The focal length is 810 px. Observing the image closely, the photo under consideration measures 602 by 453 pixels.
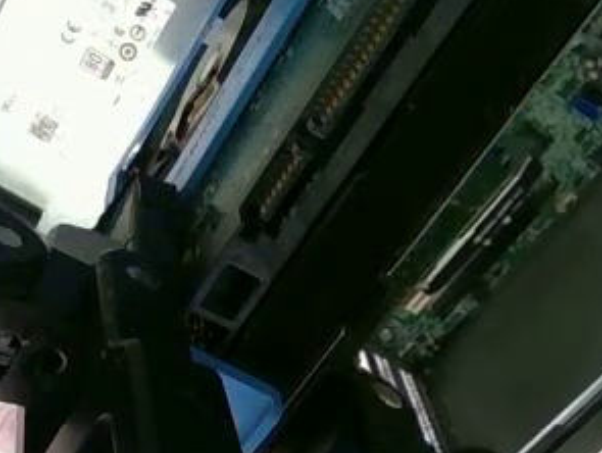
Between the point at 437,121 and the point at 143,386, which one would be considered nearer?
the point at 143,386

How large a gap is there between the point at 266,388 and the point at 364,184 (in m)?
0.035

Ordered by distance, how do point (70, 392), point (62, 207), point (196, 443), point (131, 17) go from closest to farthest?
point (196, 443), point (70, 392), point (131, 17), point (62, 207)

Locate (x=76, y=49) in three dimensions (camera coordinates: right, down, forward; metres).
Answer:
(-0.088, -0.069, 0.313)

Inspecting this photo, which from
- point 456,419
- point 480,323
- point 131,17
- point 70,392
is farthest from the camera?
point 480,323

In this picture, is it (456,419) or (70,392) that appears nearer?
(70,392)

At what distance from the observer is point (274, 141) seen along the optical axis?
127mm

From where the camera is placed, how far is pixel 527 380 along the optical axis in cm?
44.4

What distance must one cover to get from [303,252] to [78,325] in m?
0.035

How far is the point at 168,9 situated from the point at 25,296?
0.224 meters

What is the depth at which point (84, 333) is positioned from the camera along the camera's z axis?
113mm

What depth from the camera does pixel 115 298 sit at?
0.108 meters

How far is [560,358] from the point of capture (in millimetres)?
431

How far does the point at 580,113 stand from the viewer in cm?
49.9

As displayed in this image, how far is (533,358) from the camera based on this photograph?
45.3 centimetres

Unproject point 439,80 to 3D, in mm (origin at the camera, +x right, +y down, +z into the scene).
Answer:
(18, -19, 115)

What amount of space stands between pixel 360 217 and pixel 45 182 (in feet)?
0.794

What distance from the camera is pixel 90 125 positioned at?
32.6cm

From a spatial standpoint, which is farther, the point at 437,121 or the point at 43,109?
the point at 43,109

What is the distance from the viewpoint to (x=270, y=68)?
144mm

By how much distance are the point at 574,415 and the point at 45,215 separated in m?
0.263

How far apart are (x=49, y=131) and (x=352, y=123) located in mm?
235

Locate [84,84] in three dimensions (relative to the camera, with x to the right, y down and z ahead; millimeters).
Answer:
(-86, -57, 319)
